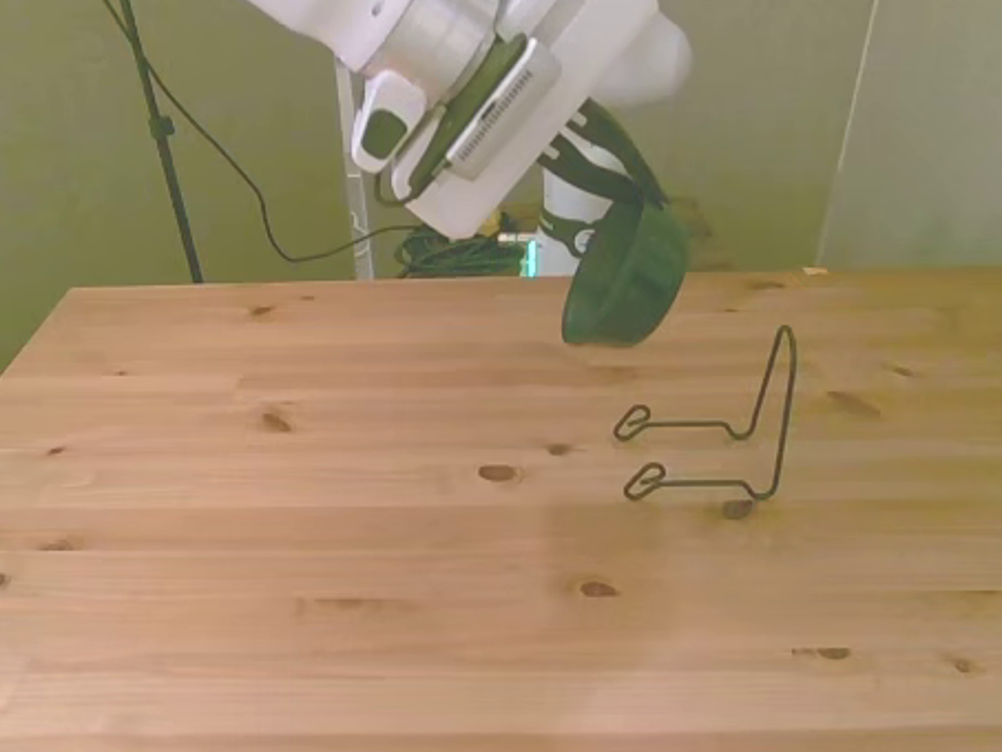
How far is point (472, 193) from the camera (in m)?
0.567
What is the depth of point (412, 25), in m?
0.477
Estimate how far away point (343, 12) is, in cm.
47.4
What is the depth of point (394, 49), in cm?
48.4
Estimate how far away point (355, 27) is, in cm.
48.0
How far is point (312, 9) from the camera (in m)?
0.472
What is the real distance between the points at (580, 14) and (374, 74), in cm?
12.3
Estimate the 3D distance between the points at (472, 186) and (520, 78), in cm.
7.6
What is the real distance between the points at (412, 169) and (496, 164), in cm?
5.4
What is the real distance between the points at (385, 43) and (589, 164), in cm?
16.0
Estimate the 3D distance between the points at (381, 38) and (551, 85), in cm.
10.6
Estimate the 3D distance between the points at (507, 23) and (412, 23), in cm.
6.1
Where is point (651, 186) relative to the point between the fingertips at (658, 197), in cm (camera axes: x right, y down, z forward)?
-0.9, -0.4, -1.8
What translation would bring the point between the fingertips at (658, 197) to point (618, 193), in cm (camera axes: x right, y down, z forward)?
-3.0, 0.0, -1.6
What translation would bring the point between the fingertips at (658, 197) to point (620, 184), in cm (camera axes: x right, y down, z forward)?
-3.0, -0.5, -2.0
